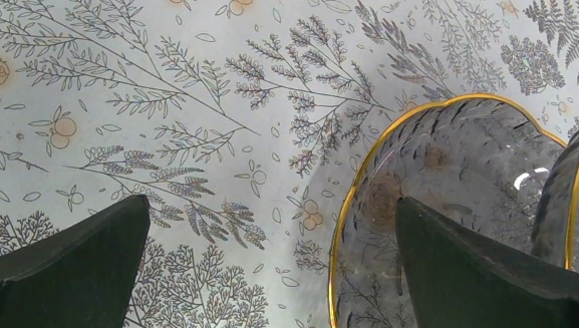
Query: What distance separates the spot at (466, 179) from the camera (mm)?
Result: 313 mm
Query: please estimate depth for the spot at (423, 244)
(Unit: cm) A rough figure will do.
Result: 12 cm
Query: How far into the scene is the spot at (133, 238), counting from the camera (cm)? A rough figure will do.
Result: 13 cm
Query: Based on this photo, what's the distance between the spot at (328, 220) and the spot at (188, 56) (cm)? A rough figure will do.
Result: 13 cm
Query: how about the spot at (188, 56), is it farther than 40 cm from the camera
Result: no
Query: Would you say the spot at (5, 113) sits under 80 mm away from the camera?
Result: no
